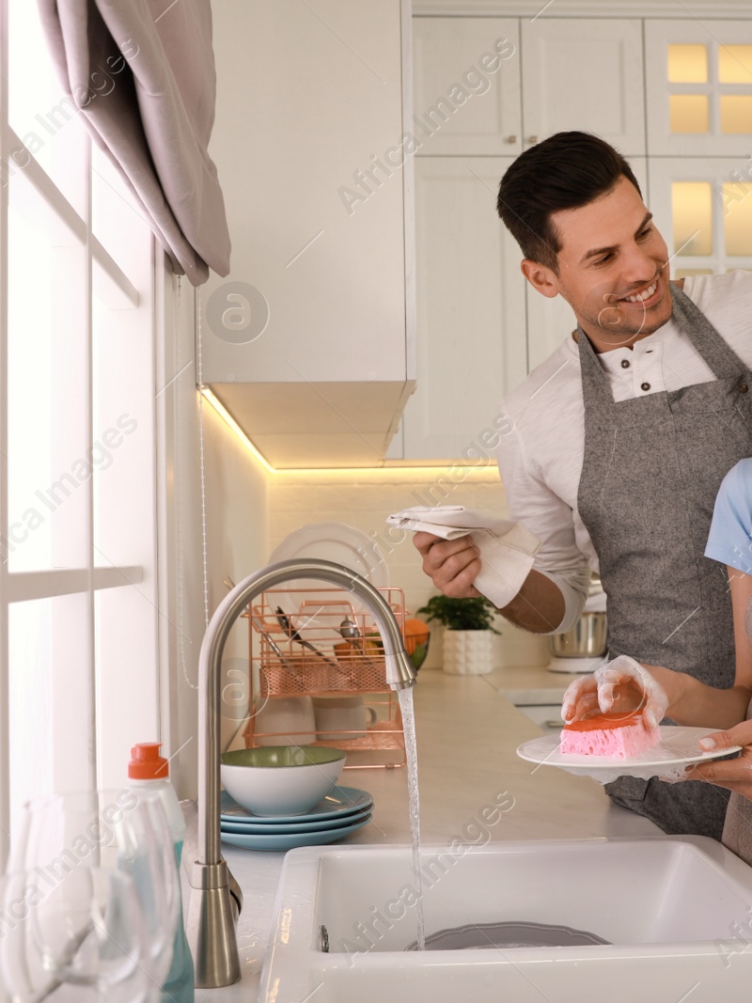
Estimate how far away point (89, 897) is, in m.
0.535
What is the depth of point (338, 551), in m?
2.090
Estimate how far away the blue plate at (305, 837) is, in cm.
117.7
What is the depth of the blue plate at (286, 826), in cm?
117.6
